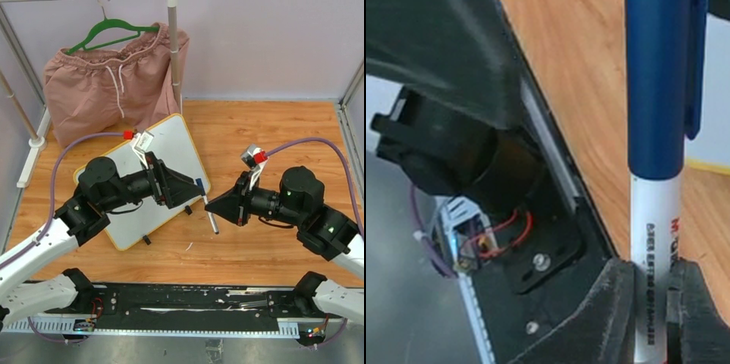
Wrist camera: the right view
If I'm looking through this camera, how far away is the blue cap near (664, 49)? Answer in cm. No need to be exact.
12 centimetres

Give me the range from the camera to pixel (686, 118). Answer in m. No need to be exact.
0.13 metres

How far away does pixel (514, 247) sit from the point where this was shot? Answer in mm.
569 millimetres

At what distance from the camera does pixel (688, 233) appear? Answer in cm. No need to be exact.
48 centimetres

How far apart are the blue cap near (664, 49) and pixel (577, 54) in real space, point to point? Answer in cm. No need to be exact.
54 centimetres

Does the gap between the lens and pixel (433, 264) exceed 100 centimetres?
no

